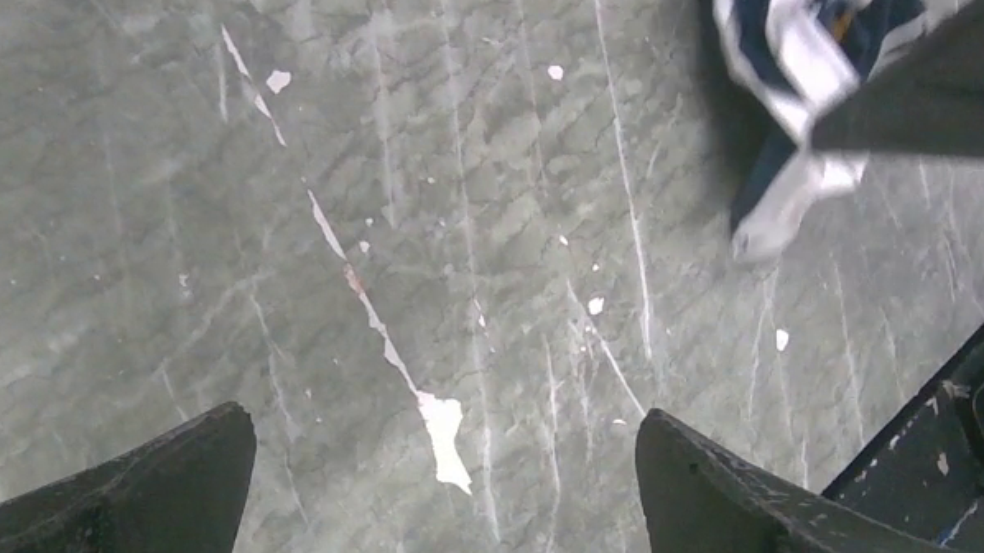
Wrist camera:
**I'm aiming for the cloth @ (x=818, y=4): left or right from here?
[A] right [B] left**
A

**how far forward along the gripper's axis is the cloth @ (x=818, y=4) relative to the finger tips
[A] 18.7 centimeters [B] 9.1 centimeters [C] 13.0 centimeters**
A

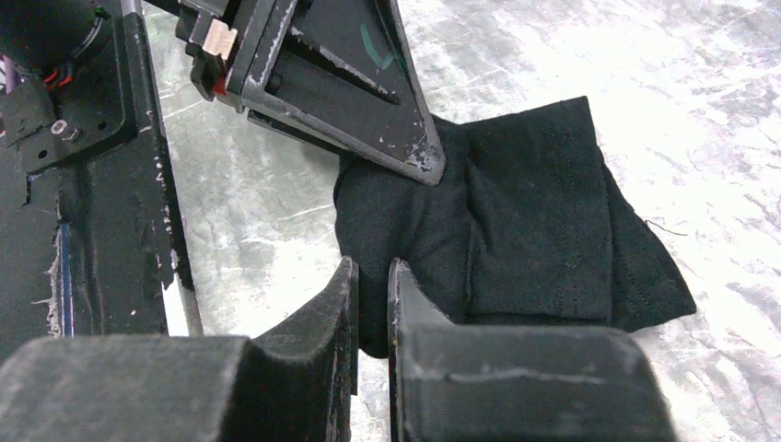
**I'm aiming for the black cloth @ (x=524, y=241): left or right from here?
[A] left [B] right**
B

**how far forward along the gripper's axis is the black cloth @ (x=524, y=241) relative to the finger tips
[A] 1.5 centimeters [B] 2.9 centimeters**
A

